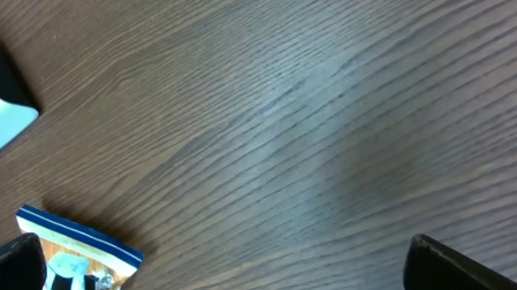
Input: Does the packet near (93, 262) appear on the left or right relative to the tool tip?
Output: left
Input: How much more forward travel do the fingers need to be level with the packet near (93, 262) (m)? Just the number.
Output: 0.176
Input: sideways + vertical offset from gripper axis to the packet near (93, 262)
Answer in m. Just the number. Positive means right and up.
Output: -0.116, -0.184
